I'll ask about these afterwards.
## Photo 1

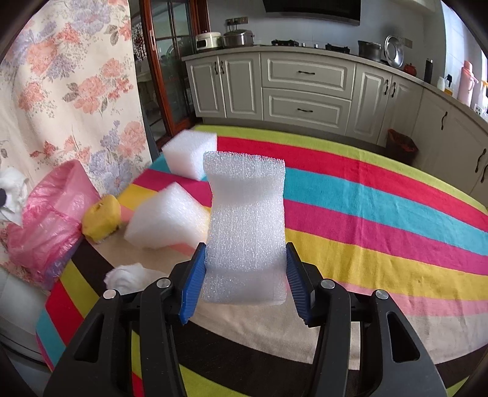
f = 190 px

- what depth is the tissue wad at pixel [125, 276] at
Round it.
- roughly 0.13 m
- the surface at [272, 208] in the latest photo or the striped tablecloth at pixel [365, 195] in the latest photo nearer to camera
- the surface at [272, 208] in the latest photo
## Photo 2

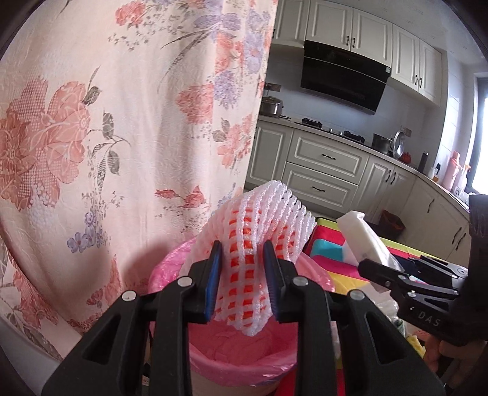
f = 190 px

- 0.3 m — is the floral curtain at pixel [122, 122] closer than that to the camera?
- yes
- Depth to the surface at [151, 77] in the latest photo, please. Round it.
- roughly 0.17 m
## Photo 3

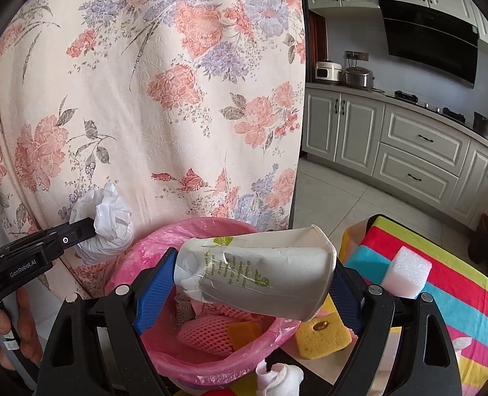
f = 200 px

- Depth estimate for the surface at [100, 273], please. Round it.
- roughly 0.25 m
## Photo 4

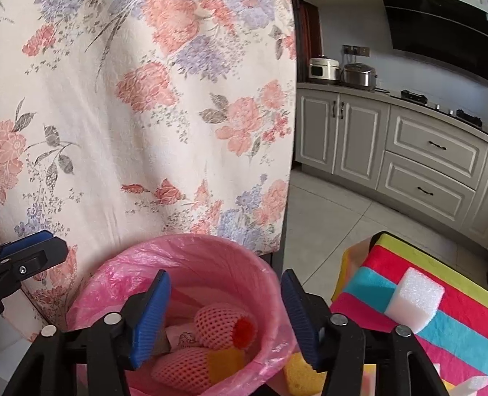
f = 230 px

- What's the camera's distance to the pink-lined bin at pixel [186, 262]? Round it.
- roughly 0.33 m
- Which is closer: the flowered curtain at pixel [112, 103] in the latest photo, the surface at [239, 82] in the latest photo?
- the flowered curtain at pixel [112, 103] in the latest photo
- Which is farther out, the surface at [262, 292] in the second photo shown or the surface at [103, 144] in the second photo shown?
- the surface at [103, 144] in the second photo shown
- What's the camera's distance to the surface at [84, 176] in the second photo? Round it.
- roughly 0.12 m
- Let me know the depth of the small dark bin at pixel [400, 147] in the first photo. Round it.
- roughly 0.94 m
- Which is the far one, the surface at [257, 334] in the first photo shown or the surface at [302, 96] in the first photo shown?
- the surface at [302, 96] in the first photo shown
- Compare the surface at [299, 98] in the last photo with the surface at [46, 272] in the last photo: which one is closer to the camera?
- the surface at [46, 272] in the last photo
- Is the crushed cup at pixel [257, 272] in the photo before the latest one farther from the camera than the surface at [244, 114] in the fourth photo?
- no
